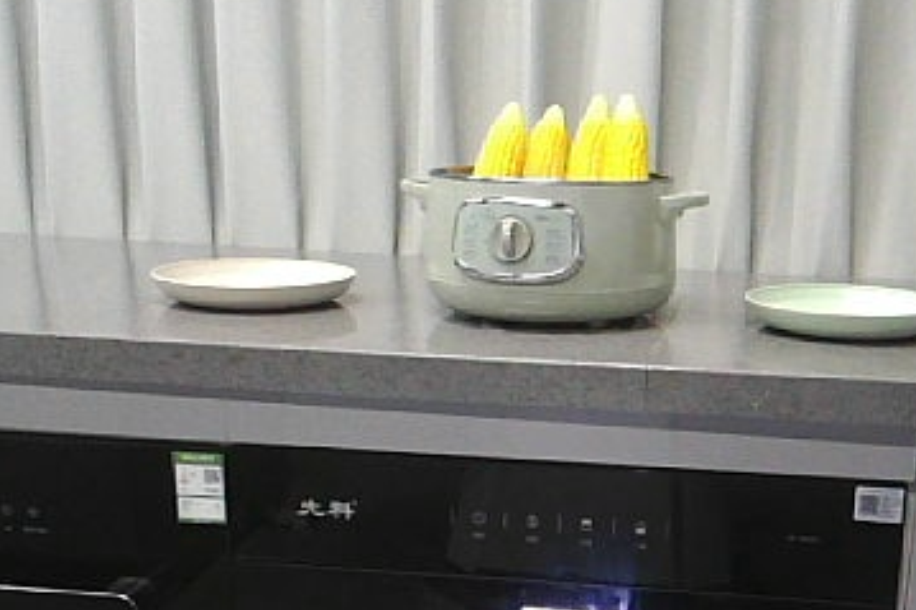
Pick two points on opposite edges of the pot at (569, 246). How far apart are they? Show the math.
True size ≈ 23.6 cm
Opposite edges: (425, 241), (674, 251)
Size in pixels = √((674 - 425)² + (251 - 241)²) = 249 px
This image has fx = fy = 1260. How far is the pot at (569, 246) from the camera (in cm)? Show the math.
Distance from the camera = focal length × true size / size in pixels = 1260 × 23.6 / 249 = 119.4 cm
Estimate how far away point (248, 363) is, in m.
1.07
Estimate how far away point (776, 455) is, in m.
1.05
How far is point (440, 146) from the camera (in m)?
1.62
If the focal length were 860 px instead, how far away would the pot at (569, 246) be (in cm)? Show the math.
Distance from the camera = focal length × true size / size in pixels = 860 × 23.6 / 249 = 81.5 cm
